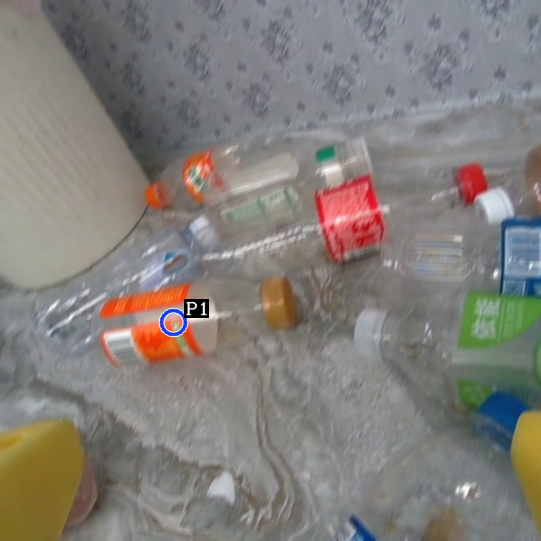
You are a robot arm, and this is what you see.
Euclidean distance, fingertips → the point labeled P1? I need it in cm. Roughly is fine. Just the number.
25
